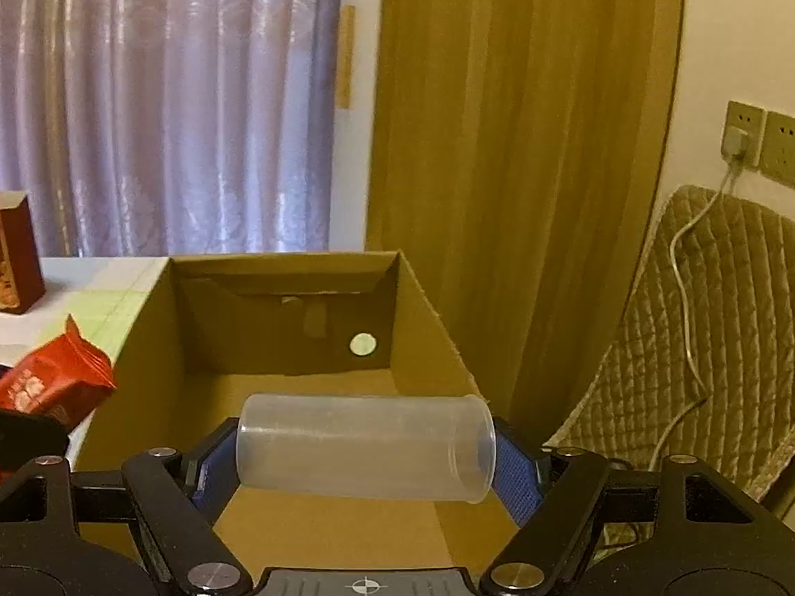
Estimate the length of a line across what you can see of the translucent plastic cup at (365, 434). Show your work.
True span ≈ 2.7 cm
Opposite edges: (364, 499), (367, 396)
Span in pixels = √((367 − 364)² + (499 − 396)²) = 103 px
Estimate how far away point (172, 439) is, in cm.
40.5
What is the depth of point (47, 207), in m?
1.420
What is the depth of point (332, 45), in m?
1.371
